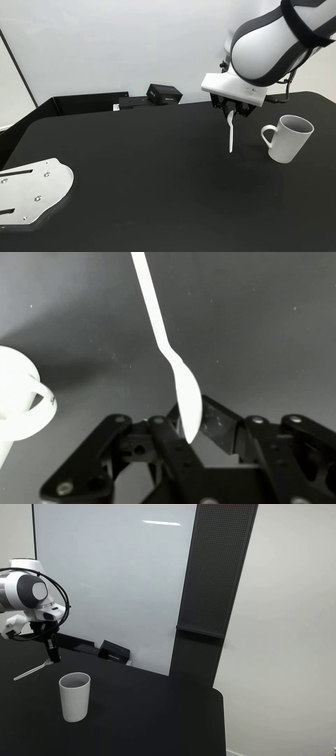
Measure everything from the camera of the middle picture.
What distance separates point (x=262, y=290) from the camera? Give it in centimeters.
Estimated at 24.1 centimeters.
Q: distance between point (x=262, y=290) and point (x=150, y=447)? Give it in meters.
I get 0.191 meters.
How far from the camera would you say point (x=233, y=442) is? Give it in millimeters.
It's 107 millimeters away.
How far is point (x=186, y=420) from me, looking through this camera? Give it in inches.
Approximately 5.3 inches.
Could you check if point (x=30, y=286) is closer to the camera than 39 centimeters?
yes
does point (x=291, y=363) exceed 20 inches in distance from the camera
no
